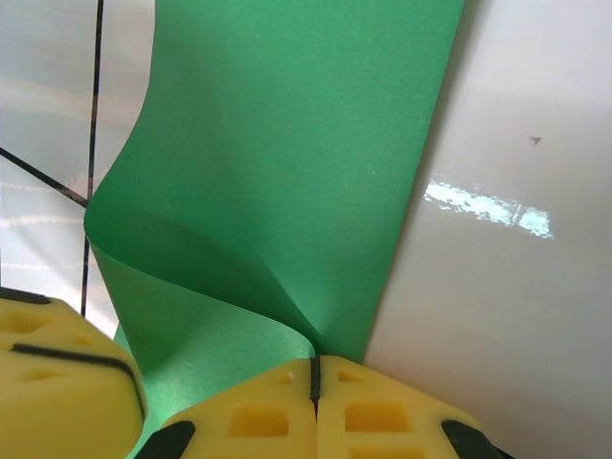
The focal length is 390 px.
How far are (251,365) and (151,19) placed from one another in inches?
4.24

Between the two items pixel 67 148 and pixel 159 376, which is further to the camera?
pixel 67 148

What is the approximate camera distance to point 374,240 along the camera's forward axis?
0.274ft

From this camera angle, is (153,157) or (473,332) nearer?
(473,332)

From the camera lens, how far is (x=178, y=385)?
12.4 cm

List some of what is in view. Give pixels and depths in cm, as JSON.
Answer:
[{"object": "green paper sheet", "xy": [288, 142], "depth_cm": 9.3}]

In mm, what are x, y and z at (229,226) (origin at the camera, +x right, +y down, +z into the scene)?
(-21, -1, 107)

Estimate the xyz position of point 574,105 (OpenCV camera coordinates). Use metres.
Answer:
(0.042, -0.019, 0.061)

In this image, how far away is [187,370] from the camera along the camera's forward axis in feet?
0.398

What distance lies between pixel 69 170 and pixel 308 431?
154mm

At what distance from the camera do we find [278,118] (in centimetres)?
9.4

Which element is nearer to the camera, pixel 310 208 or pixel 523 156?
pixel 523 156

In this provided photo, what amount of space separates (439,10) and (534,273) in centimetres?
5.0

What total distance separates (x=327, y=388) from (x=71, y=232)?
145mm

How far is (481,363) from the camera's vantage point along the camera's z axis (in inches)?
2.90

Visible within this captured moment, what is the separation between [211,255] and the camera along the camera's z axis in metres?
0.113

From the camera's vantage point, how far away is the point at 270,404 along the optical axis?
0.070 meters

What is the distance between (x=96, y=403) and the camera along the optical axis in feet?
0.221
